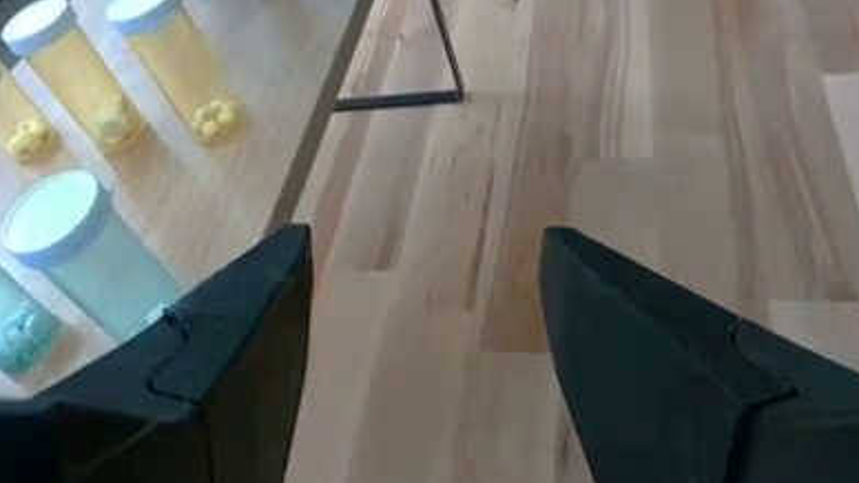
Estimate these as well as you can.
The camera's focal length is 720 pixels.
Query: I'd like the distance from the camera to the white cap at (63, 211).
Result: About 0.171 meters.
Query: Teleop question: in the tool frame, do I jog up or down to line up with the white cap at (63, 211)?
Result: Down.
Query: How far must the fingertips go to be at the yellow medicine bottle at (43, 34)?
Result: About 0.201 meters.
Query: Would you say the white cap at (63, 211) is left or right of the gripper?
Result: Left.
